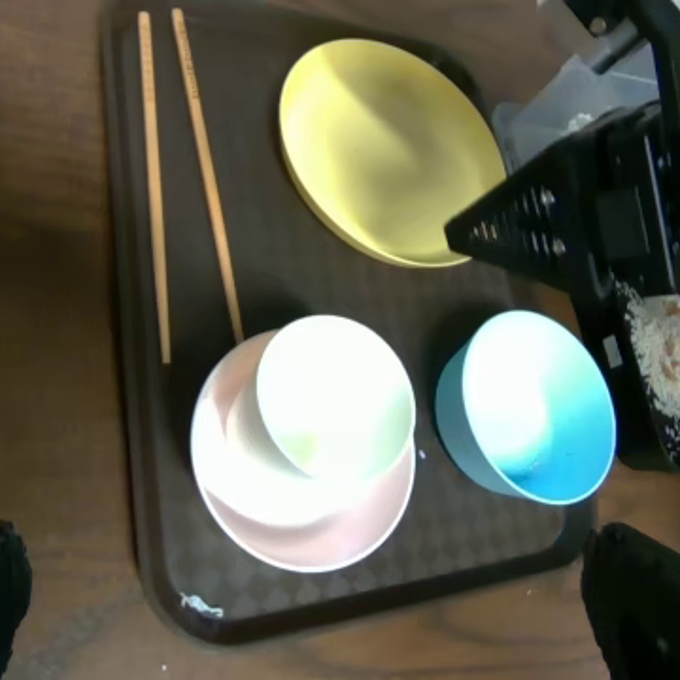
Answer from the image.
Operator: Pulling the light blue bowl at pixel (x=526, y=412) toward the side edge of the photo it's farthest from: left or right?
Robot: left
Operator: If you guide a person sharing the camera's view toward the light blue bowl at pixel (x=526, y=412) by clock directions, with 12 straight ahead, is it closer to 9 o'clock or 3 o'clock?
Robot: 3 o'clock
